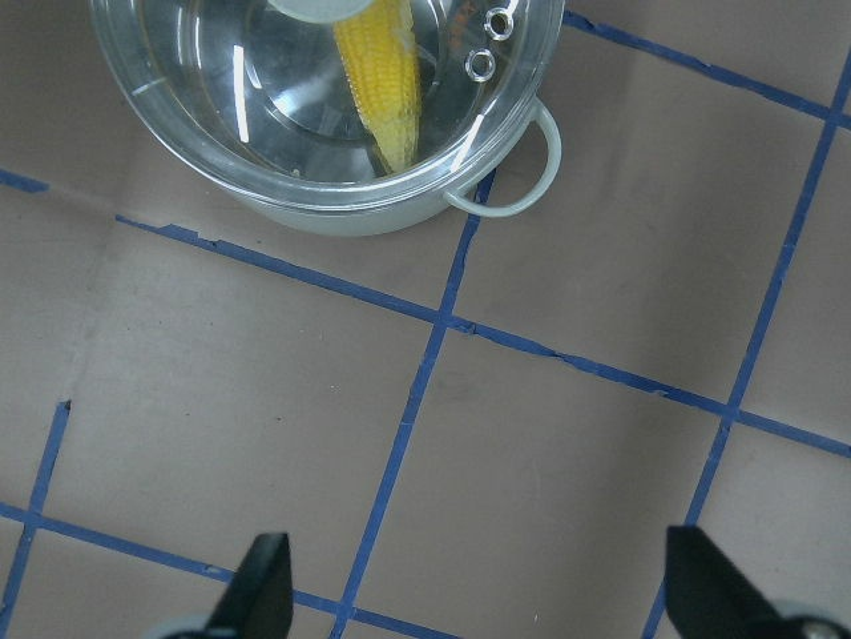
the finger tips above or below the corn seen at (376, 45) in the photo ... below
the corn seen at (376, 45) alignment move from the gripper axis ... left: 4.3cm / up: 19.4cm
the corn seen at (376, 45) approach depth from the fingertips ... 22.4cm
